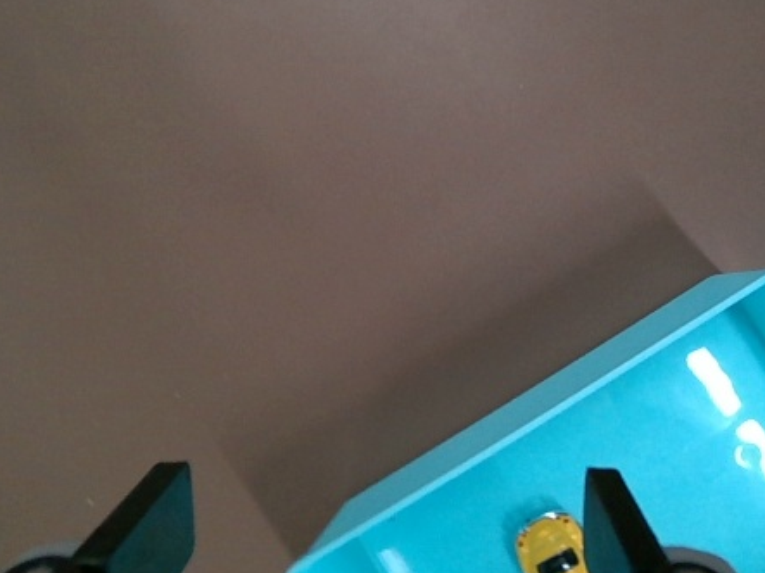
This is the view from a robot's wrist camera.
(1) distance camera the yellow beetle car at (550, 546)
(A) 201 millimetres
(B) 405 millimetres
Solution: B
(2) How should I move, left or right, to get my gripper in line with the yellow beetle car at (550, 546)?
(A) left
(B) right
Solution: B
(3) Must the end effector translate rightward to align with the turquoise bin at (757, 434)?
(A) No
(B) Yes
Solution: B
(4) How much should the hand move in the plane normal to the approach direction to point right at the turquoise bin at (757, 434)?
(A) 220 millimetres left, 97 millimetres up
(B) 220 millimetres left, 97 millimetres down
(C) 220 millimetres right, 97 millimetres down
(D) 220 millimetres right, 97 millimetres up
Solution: C
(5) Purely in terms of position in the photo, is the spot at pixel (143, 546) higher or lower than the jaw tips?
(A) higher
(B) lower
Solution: B
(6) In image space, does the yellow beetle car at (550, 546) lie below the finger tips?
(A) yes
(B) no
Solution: A
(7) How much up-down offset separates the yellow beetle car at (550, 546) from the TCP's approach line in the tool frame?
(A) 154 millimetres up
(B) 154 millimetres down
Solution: B
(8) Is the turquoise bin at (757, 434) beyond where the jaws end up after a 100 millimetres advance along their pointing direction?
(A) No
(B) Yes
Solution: B
